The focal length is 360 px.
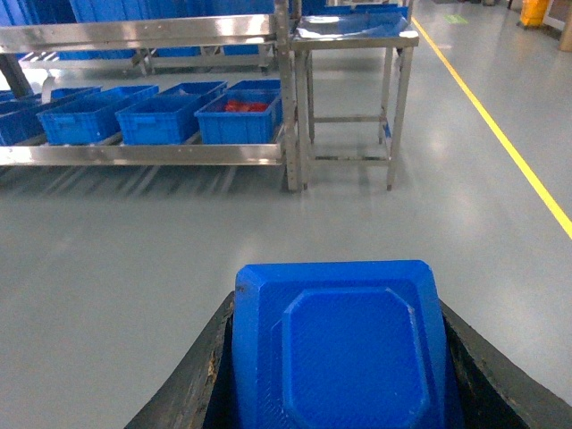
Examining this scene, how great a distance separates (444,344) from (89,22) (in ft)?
6.037

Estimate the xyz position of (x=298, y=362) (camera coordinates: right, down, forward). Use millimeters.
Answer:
(1, 27, 69)

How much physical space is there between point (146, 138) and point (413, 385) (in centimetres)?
197.7

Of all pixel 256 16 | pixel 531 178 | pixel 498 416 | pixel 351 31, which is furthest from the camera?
pixel 531 178

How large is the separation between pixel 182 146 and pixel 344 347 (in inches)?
71.89

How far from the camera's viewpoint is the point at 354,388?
0.221ft

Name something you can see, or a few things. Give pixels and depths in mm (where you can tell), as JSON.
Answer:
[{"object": "shiny steel bottom shelf", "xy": [144, 155]}, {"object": "small steel worktop", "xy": [357, 37], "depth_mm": 1575}, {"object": "grey floor", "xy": [135, 251]}]

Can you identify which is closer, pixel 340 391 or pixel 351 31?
pixel 340 391

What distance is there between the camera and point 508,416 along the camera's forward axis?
0.063 m

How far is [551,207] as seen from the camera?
5.968 ft

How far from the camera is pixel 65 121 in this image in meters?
1.844

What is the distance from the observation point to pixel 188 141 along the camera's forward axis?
5.944ft

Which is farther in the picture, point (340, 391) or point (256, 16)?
point (256, 16)

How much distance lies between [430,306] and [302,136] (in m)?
1.836

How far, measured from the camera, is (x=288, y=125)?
1.776 m

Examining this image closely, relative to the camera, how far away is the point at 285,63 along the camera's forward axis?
5.164 feet

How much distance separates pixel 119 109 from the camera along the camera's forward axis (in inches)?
80.61

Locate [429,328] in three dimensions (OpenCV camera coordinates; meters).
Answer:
(0.028, 0.022, 0.075)
